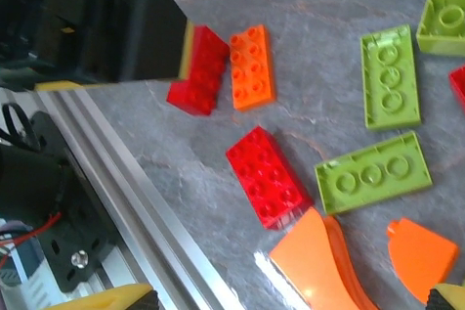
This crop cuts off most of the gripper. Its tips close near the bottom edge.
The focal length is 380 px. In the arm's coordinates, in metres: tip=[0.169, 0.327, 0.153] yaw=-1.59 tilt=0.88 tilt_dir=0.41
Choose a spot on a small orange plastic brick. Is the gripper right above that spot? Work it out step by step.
Small orange plastic brick: at (424, 256)
Where the gripper would land: (404, 291)
Offset right in the picture ≈ 0.018 m
Offset up in the picture ≈ 0.016 m
Picture right, in the arm's axes = (cos(yaw), sin(yaw)) = (cos(-1.59), sin(-1.59)) = (-0.019, -1.000)
Picture up, in the arm's axes = (-sin(yaw), cos(yaw)) = (1.000, -0.019)
Move = offset right · picture right + offset up · picture up = 0.018 · (-0.019, -1.000) + 0.016 · (1.000, -0.019) = (0.016, -0.018) m
Target = tip + move = (0.169, 0.327) + (0.016, -0.018) = (0.185, 0.309) m
Length of the move = √(0.016² + (-0.018)²) = 0.024 m
Lined up (within 0.02 m)? 0.024 ≥ 0.02, so no
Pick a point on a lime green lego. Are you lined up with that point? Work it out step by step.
Lime green lego: at (449, 29)
Where the gripper would land: (404, 291)
Offset right in the picture ≈ 0.044 m
Offset up in the picture ≈ 0.141 m
Picture right, in the arm's axes = (cos(yaw), sin(yaw)) = (cos(-1.59), sin(-1.59)) = (-0.019, -1.000)
Picture up, in the arm's axes = (-sin(yaw), cos(yaw)) = (1.000, -0.019)
Move = offset right · picture right + offset up · picture up = 0.044 · (-0.019, -1.000) + 0.141 · (1.000, -0.019) = (0.140, -0.047) m
Target = tip + move = (0.169, 0.327) + (0.140, -0.047) = (0.309, 0.280) m
Length of the move = √(0.140² + (-0.047)²) = 0.148 m
Lined up (within 0.02 m)? 0.148 ≥ 0.02, so no
